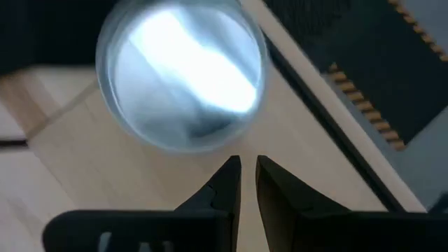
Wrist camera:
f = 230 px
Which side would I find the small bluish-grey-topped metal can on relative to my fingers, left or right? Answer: left
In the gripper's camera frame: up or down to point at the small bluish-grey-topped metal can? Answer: up
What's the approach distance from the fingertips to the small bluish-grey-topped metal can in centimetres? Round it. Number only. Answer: 6
